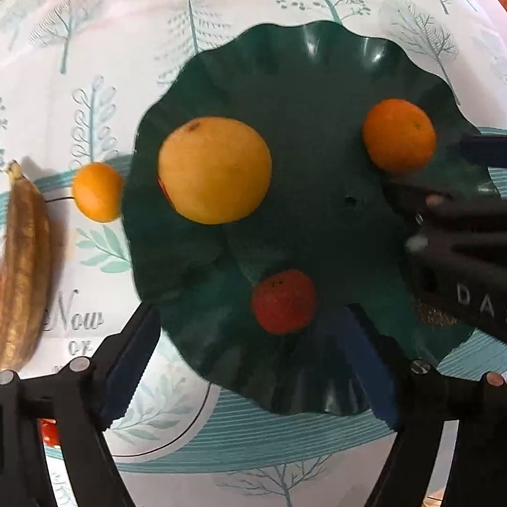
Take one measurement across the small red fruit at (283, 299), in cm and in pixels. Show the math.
Physical size: about 3.4 cm
Edge pixels: (277, 274), (291, 332)
Apparent size = sqrt((291 - 277)^2 + (332 - 274)^2) = 60 px
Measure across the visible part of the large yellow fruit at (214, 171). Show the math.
Physical size: about 5.1 cm
Edge pixels: (214, 117), (214, 224)
Apparent size = 224 - 117 = 107 px
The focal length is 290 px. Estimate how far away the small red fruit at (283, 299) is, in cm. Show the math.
Depth = focal length * physical size / apparent size = 290 * 3.4 / 60 = 16.4 cm
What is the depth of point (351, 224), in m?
0.169
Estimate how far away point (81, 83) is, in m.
0.177
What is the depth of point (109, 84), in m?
0.178
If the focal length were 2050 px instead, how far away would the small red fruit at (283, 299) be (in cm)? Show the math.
Depth = focal length * physical size / apparent size = 2050 * 3.4 / 60 = 116.2 cm
